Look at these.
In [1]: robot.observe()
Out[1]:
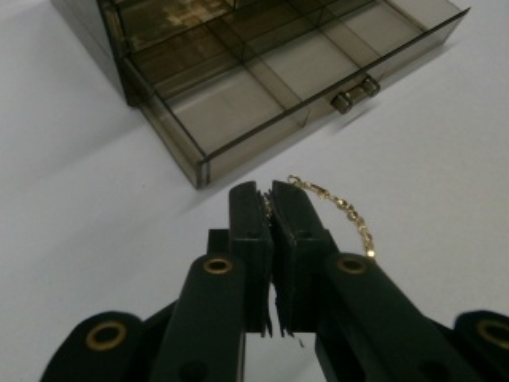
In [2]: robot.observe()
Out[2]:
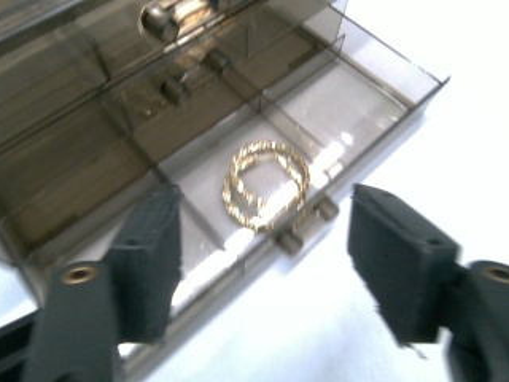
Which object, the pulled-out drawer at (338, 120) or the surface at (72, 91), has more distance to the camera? pulled-out drawer at (338, 120)
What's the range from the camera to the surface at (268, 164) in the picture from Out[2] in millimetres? 195
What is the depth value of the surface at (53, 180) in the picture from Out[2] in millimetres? 143
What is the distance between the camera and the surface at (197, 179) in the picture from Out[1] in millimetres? 183
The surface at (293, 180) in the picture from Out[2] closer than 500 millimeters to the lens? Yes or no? Yes.
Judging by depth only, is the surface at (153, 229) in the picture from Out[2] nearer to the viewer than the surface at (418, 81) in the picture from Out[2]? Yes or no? Yes.
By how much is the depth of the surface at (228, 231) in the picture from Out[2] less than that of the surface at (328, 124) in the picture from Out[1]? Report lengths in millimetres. 52
